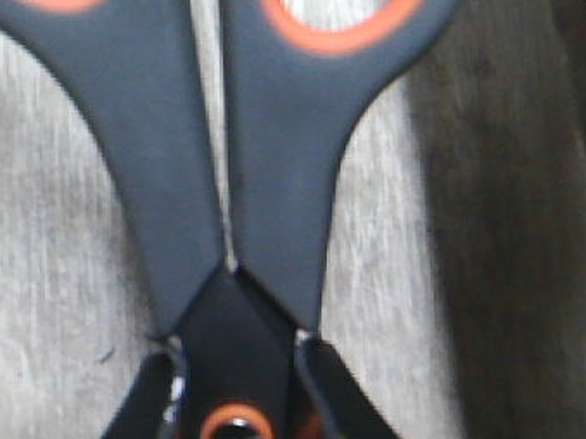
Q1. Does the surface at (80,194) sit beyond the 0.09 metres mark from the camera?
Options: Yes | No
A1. Yes

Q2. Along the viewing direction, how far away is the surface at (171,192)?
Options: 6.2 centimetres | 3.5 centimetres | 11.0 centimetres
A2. 11.0 centimetres

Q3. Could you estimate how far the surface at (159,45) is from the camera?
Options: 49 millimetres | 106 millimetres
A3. 106 millimetres

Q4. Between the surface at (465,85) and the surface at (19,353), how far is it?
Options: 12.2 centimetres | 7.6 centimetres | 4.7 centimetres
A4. 12.2 centimetres

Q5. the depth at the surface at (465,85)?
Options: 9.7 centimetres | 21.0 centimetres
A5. 21.0 centimetres

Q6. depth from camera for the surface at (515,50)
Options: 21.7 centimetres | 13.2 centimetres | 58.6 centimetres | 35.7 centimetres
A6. 21.7 centimetres

